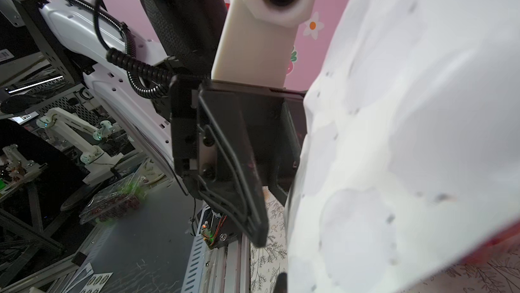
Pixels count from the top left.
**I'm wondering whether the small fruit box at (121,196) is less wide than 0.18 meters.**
yes

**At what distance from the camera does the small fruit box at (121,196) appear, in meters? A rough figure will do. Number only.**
0.67

